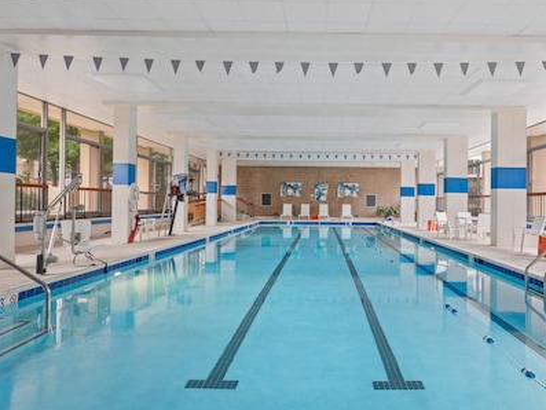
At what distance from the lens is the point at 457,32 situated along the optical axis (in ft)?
17.1

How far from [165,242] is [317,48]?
575 cm

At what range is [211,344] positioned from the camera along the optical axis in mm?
3665

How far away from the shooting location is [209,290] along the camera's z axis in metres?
5.79

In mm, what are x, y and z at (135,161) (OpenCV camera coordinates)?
(-2769, -890, 10279)

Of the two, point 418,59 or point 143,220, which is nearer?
point 418,59

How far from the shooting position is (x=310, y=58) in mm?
6177

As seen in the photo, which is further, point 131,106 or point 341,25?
point 131,106

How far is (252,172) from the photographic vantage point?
80.1 ft

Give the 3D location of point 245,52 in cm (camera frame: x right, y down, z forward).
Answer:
(-33, -189, 608)

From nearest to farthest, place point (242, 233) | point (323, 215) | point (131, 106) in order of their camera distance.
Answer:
point (131, 106)
point (242, 233)
point (323, 215)

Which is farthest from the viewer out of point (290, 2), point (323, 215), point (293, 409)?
point (323, 215)

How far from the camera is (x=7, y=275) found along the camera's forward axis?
5.68 meters

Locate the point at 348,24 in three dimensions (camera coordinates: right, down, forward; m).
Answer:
(0.81, -1.93, 5.09)

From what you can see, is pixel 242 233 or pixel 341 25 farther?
pixel 242 233

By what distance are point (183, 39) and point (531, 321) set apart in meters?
4.72

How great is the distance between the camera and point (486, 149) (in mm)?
17148

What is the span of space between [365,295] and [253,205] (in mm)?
19200

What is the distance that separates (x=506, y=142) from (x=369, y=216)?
14.7 meters

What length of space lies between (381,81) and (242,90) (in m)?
2.39

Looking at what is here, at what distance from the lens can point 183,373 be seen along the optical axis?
3048 mm

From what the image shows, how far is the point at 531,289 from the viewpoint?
5378 mm

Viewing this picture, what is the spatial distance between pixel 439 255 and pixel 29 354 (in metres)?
7.72
